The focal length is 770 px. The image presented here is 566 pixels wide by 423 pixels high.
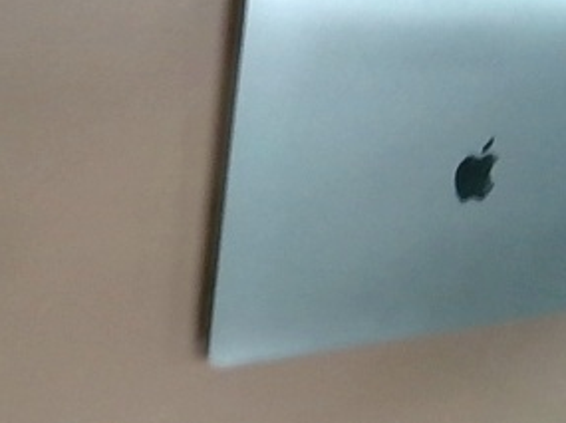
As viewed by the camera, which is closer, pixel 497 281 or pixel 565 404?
pixel 497 281

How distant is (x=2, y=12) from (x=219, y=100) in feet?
0.346

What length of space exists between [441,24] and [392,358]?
0.207 meters

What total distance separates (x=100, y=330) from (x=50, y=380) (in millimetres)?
35

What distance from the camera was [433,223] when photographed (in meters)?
0.449

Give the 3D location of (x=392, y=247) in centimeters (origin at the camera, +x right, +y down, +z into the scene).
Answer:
(6.1, 2.0, 44.2)

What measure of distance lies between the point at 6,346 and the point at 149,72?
14.5 cm

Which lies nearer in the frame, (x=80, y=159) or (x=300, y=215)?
(x=80, y=159)

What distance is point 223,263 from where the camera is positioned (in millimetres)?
391

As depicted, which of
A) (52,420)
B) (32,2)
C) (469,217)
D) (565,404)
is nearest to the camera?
(32,2)

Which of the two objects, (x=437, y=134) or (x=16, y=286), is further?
(x=437, y=134)

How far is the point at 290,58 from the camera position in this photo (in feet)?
1.195

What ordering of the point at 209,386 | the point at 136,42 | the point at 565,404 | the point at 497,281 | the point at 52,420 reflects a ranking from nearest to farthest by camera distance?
the point at 136,42 → the point at 52,420 → the point at 209,386 → the point at 497,281 → the point at 565,404

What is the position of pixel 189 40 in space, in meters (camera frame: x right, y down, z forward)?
(-0.042, -0.076, 0.341)

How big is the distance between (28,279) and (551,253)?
332mm

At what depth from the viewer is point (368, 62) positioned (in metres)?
0.386

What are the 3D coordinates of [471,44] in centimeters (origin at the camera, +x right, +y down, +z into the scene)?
(9.9, -8.8, 41.3)

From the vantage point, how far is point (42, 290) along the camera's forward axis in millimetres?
353

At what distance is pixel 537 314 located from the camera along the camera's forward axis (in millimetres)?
529

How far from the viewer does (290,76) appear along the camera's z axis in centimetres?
36.8

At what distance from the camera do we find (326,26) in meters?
0.367

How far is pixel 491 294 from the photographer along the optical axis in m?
0.499

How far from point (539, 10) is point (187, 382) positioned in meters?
0.277
